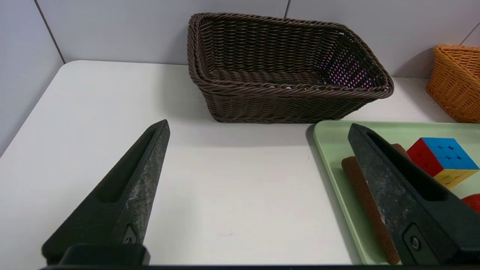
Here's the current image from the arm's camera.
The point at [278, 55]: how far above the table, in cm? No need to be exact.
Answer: around 5 centimetres
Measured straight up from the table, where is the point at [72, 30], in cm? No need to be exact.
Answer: around 6 centimetres
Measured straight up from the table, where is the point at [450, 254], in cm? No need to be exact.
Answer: around 22 centimetres
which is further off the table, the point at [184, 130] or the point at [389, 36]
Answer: the point at [389, 36]
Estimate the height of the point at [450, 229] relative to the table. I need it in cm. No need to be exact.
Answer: around 22 centimetres
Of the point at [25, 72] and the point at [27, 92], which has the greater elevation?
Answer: the point at [25, 72]
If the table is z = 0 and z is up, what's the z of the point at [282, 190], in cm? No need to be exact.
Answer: around 0 centimetres
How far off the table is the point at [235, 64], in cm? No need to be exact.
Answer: around 2 centimetres
